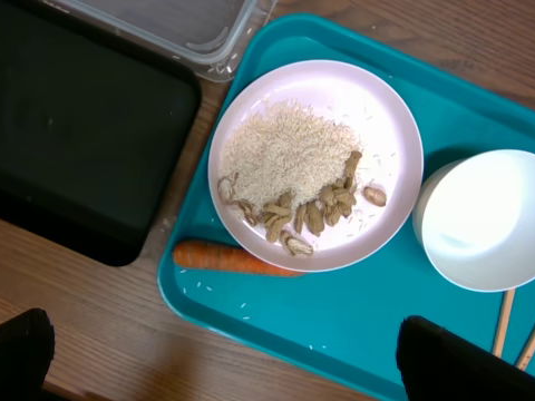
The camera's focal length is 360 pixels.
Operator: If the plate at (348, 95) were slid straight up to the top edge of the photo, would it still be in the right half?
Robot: yes
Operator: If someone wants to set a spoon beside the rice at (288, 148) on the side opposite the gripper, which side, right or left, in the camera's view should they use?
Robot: right
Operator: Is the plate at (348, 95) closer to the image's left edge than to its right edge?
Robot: no
